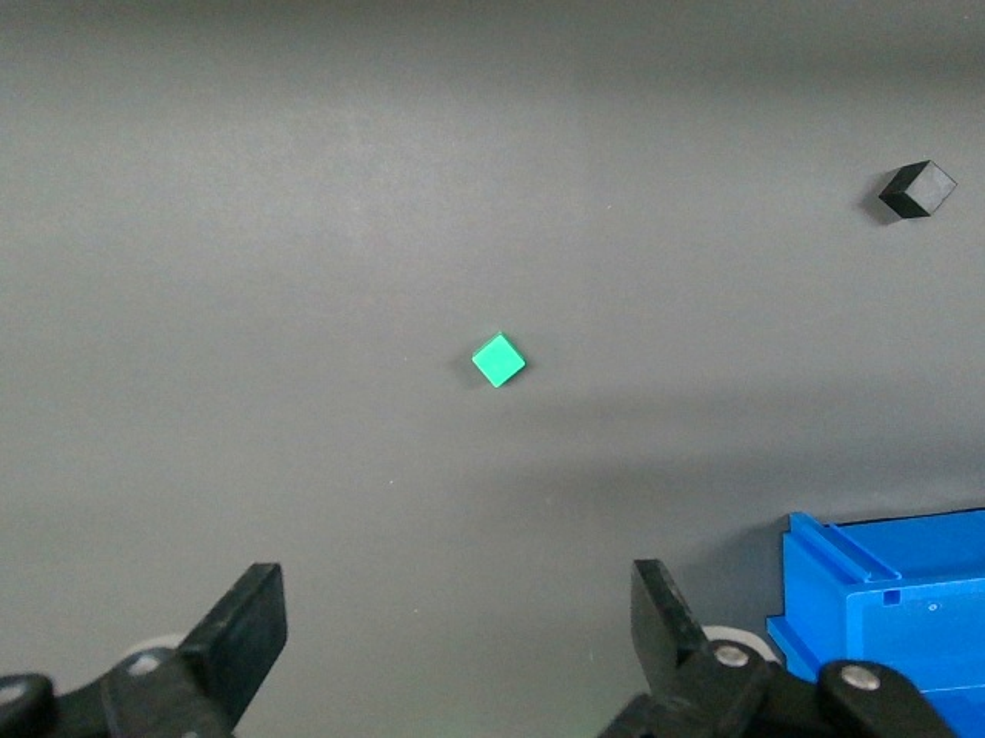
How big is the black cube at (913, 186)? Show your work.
Real span: about 4.6 cm
Edge pixels: (897, 172), (936, 206)
Span in pixels = sqrt((936 - 897)^2 + (206 - 172)^2) = 52 px
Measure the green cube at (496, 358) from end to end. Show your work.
Real span: about 3.7 cm
Edge pixels: (485, 345), (511, 375)
Span in pixels = sqrt((511 - 485)^2 + (375 - 345)^2) = 40 px
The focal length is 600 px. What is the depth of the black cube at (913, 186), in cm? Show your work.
Distance = focal length * real span / span in pixels = 600 * 4.6 / 52 = 53.1 cm
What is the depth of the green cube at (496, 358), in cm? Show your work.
Distance = focal length * real span / span in pixels = 600 * 3.7 / 40 = 55.5 cm
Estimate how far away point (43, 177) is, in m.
0.545
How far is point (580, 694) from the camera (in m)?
0.649
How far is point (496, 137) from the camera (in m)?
0.542
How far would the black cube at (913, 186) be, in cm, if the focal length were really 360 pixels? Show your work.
Distance = focal length * real span / span in pixels = 360 * 4.6 / 52 = 31.8 cm
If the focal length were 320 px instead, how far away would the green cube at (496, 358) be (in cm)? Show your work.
Distance = focal length * real span / span in pixels = 320 * 3.7 / 40 = 29.6 cm
